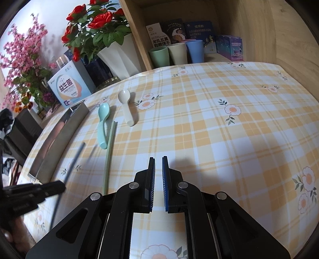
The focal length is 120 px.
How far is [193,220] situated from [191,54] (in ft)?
1.677

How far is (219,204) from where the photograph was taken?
58 mm

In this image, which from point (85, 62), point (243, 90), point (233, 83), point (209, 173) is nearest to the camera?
point (209, 173)

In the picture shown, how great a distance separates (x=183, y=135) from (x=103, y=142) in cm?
13.5

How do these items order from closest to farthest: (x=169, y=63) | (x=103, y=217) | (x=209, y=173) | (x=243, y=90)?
(x=103, y=217) → (x=209, y=173) → (x=243, y=90) → (x=169, y=63)

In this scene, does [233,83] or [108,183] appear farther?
[233,83]

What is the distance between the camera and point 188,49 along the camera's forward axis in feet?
1.277

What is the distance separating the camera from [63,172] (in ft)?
0.651

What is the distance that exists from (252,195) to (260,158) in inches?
1.92

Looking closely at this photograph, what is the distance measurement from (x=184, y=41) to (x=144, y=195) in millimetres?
554

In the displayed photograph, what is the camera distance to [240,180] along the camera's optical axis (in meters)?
0.106

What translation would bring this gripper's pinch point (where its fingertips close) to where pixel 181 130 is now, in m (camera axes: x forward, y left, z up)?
(0.057, -0.035, 0.040)

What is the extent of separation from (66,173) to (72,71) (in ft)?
1.783

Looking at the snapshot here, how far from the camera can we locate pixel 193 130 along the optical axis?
0.179 metres

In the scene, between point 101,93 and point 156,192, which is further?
point 101,93

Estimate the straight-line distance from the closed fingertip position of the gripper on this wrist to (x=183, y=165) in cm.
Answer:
3.5

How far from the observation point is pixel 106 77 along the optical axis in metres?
0.651

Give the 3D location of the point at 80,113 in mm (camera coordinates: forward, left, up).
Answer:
(318, 235, 56)

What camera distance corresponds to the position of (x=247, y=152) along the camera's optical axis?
12.3cm

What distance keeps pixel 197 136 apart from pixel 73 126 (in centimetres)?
32.1

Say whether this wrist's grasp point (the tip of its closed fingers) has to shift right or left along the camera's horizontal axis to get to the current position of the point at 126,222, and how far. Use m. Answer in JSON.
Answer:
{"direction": "left", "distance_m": 0.017}

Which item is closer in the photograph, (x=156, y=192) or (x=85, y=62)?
(x=156, y=192)

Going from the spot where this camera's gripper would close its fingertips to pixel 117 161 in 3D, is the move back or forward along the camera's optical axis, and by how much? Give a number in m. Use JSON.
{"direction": "forward", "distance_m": 0.050}

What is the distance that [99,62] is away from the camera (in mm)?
575

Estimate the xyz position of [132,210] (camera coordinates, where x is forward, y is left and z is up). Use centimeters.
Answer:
(6.4, 1.6, -4.8)

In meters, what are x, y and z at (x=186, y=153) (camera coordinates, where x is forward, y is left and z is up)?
(0.155, -0.038, -0.027)

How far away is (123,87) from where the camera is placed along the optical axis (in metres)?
0.389
